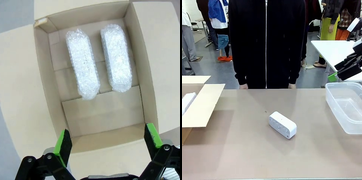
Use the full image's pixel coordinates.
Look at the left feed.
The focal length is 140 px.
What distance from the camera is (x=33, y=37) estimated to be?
0.293 metres

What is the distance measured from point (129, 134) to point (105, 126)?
3.32 inches

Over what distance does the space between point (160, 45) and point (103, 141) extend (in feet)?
0.964

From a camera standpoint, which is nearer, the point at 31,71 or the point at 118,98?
the point at 31,71

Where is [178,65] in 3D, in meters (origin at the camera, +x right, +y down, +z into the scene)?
(0.218, -0.062, 0.283)

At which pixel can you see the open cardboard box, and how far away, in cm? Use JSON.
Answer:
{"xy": [104, 113], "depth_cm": 41.1}

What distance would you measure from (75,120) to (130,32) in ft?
1.028

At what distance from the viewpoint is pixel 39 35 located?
12.95 inches

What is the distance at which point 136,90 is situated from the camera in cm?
39.7

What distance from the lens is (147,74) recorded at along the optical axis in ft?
1.029

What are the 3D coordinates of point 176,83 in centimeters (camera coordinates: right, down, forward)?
(21.3, -1.7, 28.9)

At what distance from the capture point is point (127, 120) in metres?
0.411

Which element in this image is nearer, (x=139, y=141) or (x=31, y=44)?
(x=31, y=44)

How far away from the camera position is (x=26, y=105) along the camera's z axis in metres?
0.302

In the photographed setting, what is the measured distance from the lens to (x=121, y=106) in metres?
0.406

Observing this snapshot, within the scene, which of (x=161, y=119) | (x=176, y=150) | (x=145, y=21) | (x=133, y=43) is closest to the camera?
(x=176, y=150)

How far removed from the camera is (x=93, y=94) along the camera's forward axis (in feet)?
1.091

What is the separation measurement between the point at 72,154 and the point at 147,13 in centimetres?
40.8
